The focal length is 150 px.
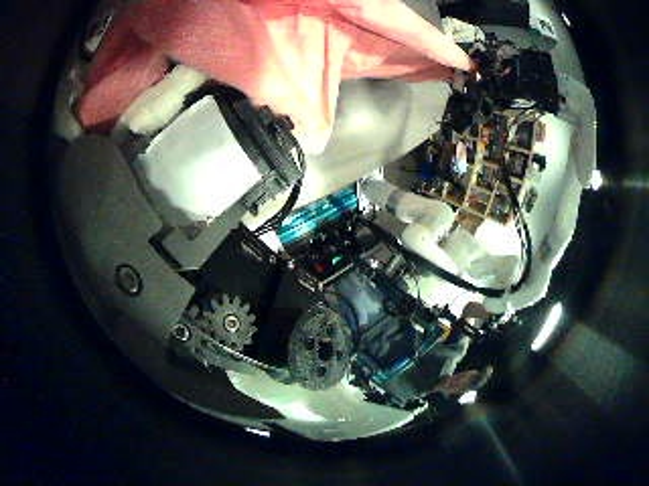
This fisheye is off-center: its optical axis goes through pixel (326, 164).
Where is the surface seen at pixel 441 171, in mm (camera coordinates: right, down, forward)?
(1271, 81, 1459)

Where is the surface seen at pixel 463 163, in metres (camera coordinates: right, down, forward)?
(1.540, -0.010, 1.359)

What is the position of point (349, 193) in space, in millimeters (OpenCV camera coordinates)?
(85, 109, 559)

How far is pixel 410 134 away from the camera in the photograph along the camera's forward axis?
1.684 ft

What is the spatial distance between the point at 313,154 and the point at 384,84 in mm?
288

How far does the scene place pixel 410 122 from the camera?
495mm

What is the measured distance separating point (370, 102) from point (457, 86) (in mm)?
216

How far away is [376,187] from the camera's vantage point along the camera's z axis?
1.734 feet

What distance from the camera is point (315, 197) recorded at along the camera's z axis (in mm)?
374

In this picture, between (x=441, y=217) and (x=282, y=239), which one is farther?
(x=282, y=239)

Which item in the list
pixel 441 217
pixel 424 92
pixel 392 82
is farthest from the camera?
pixel 424 92

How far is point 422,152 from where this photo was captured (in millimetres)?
2095

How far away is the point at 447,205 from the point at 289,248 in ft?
1.684

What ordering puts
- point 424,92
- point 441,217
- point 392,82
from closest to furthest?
1. point 441,217
2. point 392,82
3. point 424,92

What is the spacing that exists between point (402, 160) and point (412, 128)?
1495mm

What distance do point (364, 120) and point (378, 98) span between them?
8.2 centimetres

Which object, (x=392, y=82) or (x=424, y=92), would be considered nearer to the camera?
(x=392, y=82)

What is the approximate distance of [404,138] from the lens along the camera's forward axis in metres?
0.499

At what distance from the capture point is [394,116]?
443mm

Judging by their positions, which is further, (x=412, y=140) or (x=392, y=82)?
(x=412, y=140)

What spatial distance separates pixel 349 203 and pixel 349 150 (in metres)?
0.258

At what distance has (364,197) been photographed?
1.895 feet

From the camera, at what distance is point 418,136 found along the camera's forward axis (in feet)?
1.798
